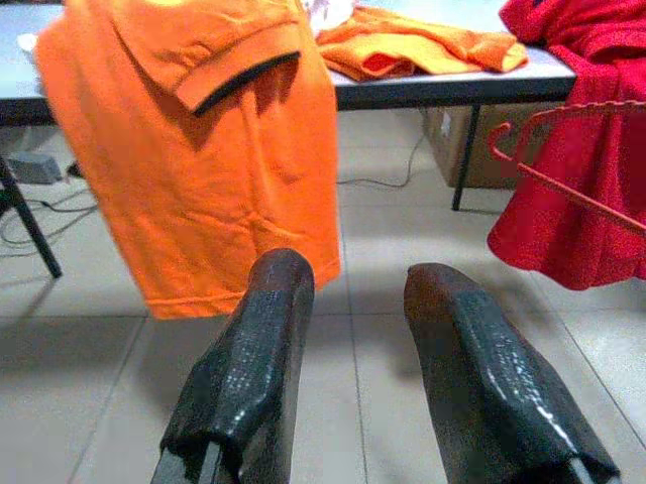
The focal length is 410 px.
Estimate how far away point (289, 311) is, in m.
0.071
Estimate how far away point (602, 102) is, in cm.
39.7
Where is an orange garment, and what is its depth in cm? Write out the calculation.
Pixel: (203, 194)
Endpoints: (78, 159), (335, 154)
Apparent span = sqrt((335 - 78)**2 + (159 - 154)**2) = 257 px
True span ~ 22.0 cm
Depth = focal length * true span / apparent span = 410 * 22.0 / 257 = 35.1 cm
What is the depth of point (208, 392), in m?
0.058
